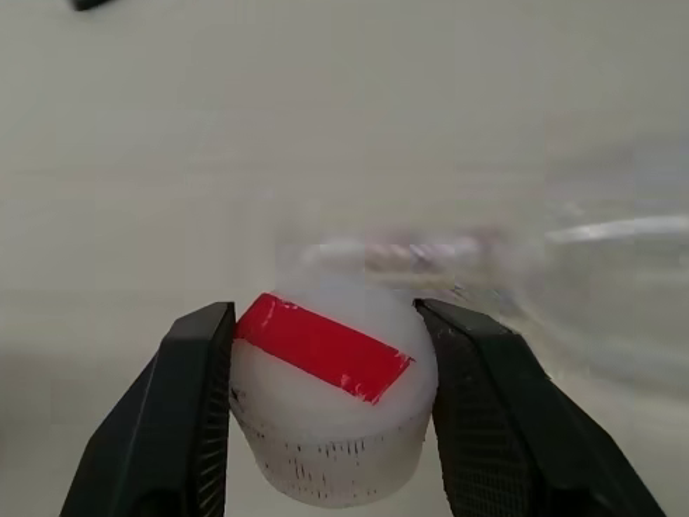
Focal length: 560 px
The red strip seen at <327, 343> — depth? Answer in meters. The red strip seen at <327, 343> is at a depth of 0.084 meters.
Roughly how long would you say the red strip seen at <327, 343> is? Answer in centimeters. Physically, the red strip seen at <327, 343> is about 2.6 centimeters in length.
